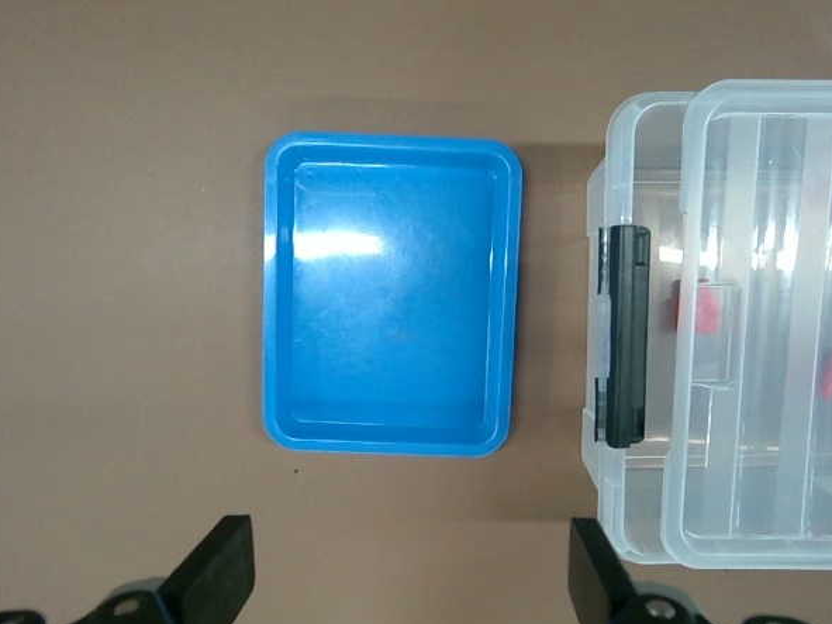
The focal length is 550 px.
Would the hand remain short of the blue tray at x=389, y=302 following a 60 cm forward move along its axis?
no
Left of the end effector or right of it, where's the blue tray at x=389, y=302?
left
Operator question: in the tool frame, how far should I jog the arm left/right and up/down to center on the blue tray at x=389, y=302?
left by 5.1 cm; up by 7.0 cm
